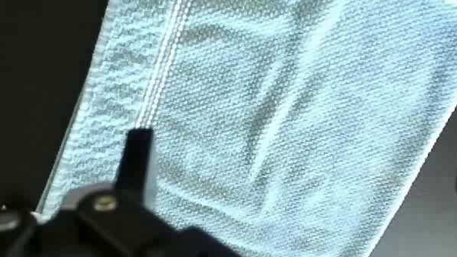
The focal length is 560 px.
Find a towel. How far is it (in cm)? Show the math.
Position in the image: (289, 53)
Edge pixels: (96, 44), (422, 162)
Size in pixels = sqrt((422 - 96)^2 + (162 - 44)^2) = 347 px
Real size ≈ 33.9 cm
Depth = focal length * real size / size in pixels = 560 * 33.9 / 347 = 54.7 cm
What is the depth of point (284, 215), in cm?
57.3
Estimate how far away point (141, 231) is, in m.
0.11
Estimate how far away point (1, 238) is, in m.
0.10
